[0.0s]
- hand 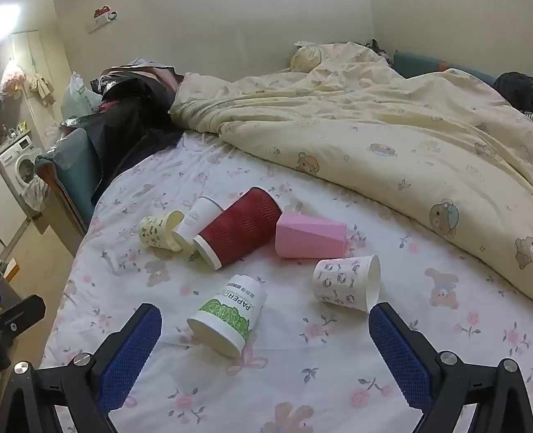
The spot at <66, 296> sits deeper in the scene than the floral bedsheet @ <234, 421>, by 139 millimeters.
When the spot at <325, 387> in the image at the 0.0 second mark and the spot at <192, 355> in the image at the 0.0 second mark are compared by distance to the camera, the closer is the spot at <325, 387> in the image at the 0.0 second mark.
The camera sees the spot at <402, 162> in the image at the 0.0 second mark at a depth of 392 millimeters.
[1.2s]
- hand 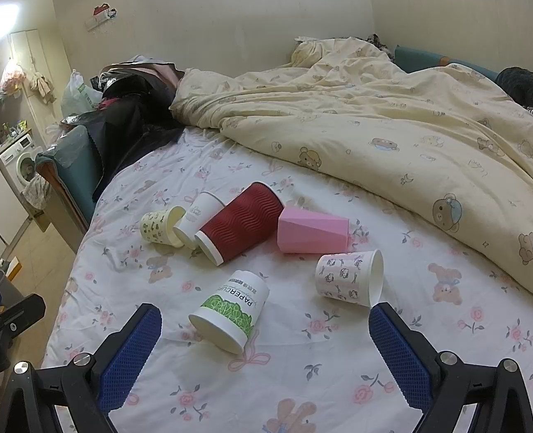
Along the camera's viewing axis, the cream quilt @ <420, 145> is 421 millimeters out.
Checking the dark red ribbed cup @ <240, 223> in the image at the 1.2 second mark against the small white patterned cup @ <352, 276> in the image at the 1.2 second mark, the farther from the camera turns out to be the dark red ribbed cup.
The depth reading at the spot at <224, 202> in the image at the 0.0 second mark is 515 millimeters.
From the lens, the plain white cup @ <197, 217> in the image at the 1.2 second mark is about 392 millimeters away.
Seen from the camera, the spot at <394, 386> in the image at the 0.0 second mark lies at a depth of 199 millimeters.
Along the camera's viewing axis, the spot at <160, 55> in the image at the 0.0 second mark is 1254 millimeters out.
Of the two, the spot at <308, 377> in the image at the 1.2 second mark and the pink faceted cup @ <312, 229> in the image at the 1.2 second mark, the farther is the pink faceted cup @ <312, 229> in the image at the 1.2 second mark.
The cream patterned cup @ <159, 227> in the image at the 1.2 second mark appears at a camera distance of 390 millimeters.
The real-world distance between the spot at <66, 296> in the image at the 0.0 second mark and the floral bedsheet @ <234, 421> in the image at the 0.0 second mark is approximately 368 millimeters.
